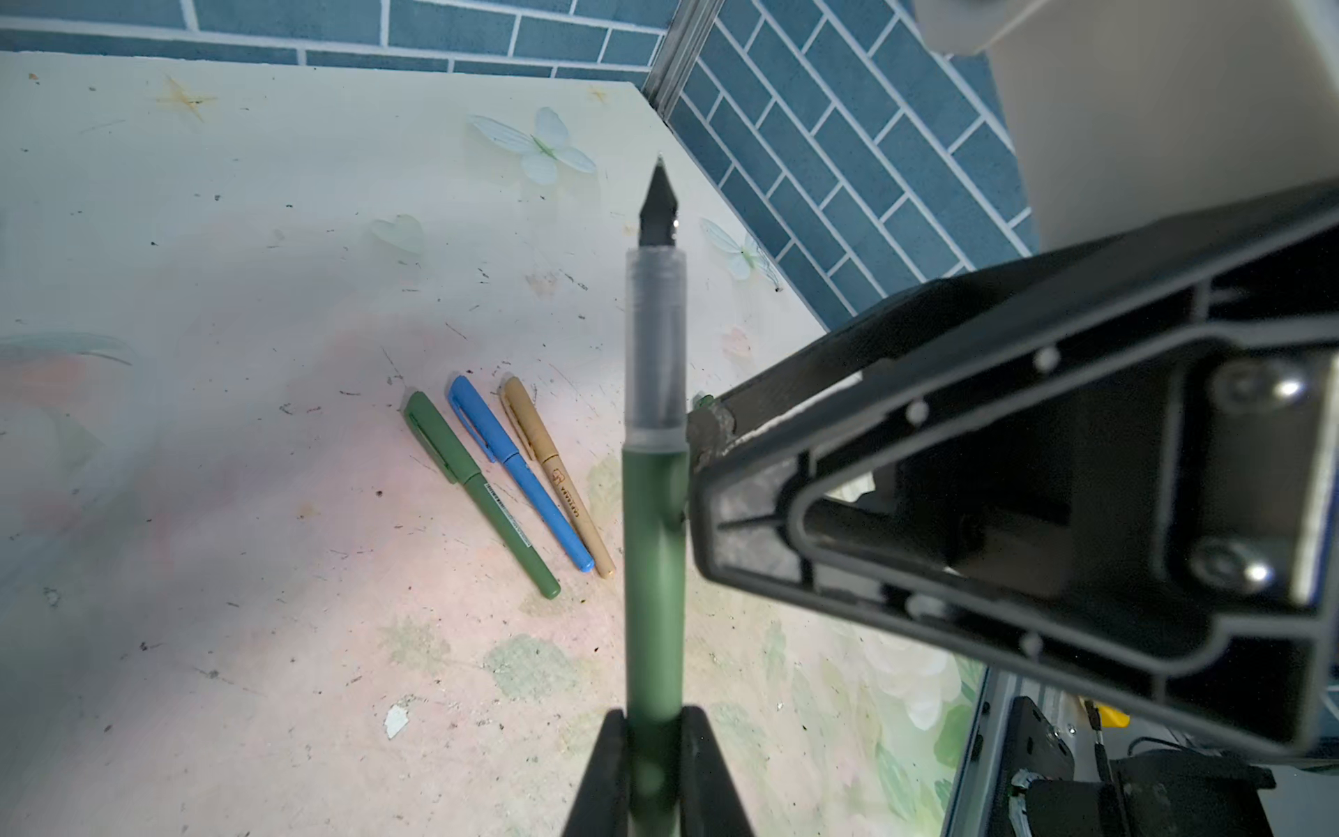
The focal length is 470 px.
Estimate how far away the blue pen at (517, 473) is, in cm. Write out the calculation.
Actual span ~ 13.6 cm
Opposite edges: (452, 383), (588, 571)
Span in pixels = sqrt((588 - 452)**2 + (571 - 383)**2) = 232 px
Distance from the camera = focal length * actual span / span in pixels = 470 * 13.6 / 232 = 27.6 cm
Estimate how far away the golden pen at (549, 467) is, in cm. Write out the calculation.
Actual span ~ 13.3 cm
Opposite edges: (505, 381), (607, 577)
Span in pixels = sqrt((607 - 505)**2 + (577 - 381)**2) = 221 px
Distance from the camera = focal length * actual span / span in pixels = 470 * 13.3 / 221 = 28.3 cm
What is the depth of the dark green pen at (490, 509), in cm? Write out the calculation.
Actual span ~ 13.5 cm
Opposite edges: (409, 399), (554, 596)
Span in pixels = sqrt((554 - 409)**2 + (596 - 399)**2) = 245 px
Distance from the camera = focal length * actual span / span in pixels = 470 * 13.5 / 245 = 25.9 cm
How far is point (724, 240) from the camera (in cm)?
52.0
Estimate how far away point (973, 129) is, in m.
0.444
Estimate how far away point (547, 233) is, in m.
0.388
